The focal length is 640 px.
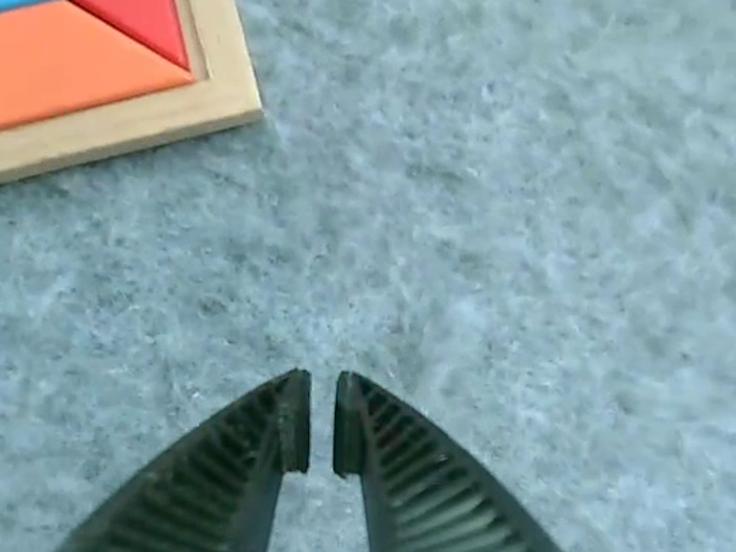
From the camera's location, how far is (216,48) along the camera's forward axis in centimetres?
14.5

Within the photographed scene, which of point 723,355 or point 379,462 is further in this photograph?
point 723,355

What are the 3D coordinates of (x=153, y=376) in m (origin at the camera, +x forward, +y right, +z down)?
(0.150, -0.051, 0.024)

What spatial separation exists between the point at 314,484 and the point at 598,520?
0.07m

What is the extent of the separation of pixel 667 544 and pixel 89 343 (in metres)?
0.15

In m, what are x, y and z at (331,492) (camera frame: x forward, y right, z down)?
(0.153, -0.009, 0.052)

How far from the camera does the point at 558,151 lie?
6.31 inches

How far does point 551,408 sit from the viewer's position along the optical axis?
0.16 m

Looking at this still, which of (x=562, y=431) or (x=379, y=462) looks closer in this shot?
(x=379, y=462)

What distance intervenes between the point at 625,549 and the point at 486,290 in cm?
7.2

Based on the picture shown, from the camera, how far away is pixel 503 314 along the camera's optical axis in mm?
158

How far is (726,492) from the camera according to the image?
6.38 inches

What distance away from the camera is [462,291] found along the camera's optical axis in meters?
0.16

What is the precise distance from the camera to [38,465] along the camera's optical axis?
0.483ft

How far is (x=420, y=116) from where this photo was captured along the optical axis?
0.516 ft

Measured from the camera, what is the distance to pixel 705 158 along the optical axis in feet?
0.54

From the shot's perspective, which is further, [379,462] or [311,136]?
[311,136]

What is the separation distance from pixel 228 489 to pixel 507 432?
0.09 m

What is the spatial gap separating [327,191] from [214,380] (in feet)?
0.17

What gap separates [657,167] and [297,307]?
97mm

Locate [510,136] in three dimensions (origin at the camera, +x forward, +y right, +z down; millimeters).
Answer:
(159, 35, -35)
